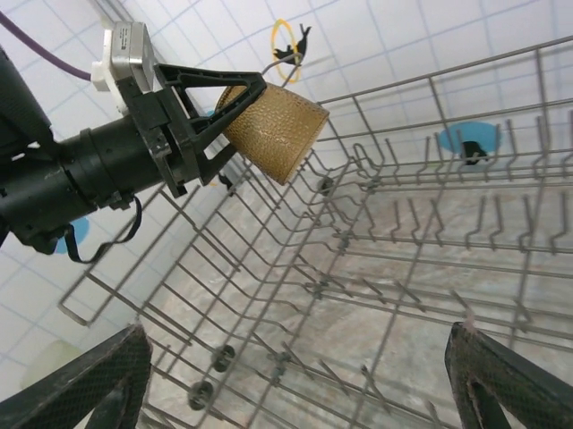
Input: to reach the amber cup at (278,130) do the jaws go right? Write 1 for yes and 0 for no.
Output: 0
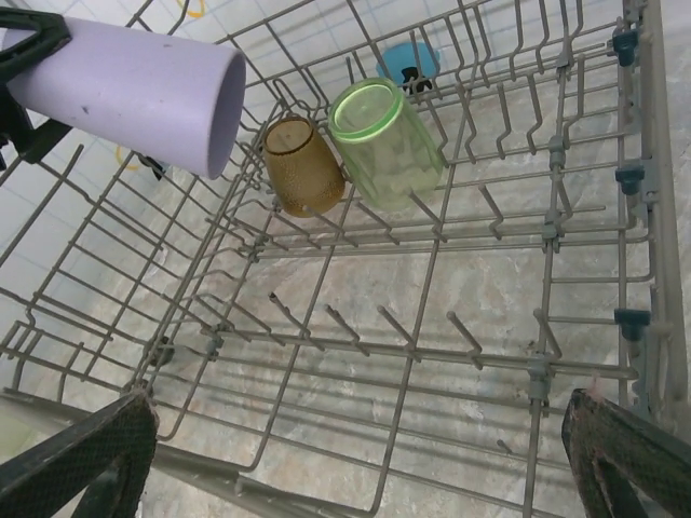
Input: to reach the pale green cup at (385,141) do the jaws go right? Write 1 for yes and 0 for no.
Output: 1
